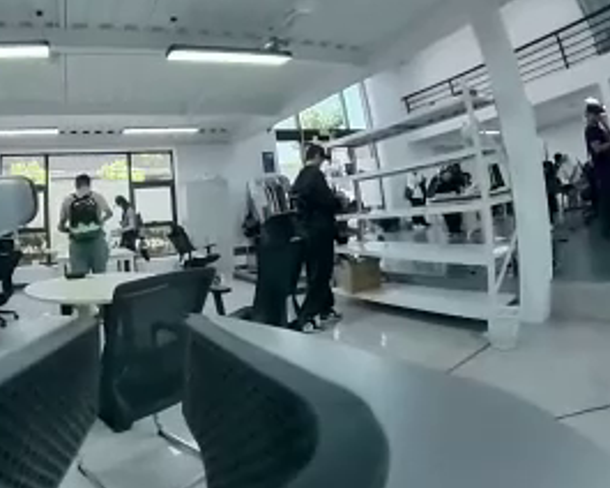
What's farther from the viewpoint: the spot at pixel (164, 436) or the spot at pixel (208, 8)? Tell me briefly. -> The farther one is the spot at pixel (208, 8).
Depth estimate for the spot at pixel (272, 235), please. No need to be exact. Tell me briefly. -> The camera is 7 feet from the spot at pixel (272, 235).
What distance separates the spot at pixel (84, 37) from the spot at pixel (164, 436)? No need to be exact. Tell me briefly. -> Close to 9 feet.
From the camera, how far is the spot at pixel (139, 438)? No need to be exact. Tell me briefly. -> Close to 6 feet.
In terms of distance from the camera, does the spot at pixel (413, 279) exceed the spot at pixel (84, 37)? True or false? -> true
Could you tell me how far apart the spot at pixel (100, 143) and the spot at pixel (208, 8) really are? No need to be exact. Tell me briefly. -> They're about 9 feet apart.
